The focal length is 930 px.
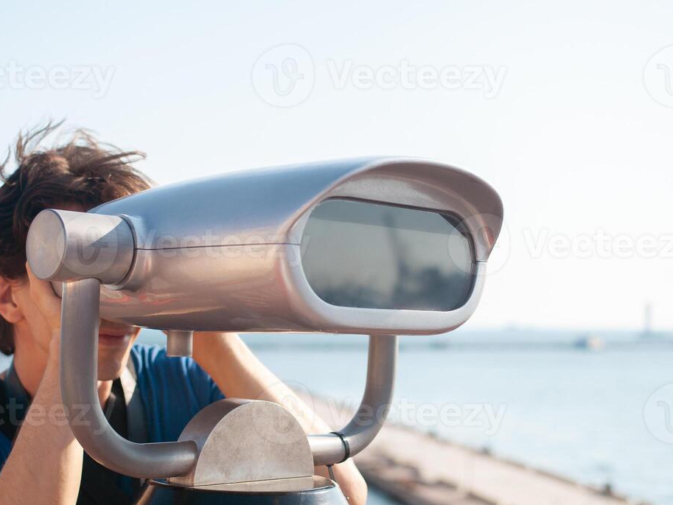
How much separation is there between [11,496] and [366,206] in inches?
21.2

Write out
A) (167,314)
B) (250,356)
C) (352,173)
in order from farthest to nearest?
(250,356) → (167,314) → (352,173)

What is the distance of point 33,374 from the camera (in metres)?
1.32

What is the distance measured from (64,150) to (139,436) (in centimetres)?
40

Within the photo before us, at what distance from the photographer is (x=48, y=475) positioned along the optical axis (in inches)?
37.2

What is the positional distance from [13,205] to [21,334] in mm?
189

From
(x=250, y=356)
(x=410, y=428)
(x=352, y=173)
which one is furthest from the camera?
(x=410, y=428)

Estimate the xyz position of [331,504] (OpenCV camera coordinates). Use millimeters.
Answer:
(-4, 198, 731)

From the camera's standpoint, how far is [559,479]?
2497cm

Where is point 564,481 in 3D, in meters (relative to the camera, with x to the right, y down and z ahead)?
(6.05, 6.07, 24.69)

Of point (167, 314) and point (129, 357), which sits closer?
point (167, 314)

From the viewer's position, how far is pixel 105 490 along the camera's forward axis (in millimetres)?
1159

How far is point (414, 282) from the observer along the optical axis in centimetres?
67

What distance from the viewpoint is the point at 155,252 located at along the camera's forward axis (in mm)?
694

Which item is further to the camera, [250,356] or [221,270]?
[250,356]

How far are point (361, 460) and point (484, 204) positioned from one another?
2844cm

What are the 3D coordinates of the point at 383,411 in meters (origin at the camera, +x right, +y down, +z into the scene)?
(0.05, 0.16, 0.92)

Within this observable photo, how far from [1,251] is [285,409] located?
0.67m

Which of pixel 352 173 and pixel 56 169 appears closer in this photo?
pixel 352 173

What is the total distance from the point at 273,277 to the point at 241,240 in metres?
0.04

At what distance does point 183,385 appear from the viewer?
1.47 meters

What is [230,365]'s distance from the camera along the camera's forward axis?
118cm

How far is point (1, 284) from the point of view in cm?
132
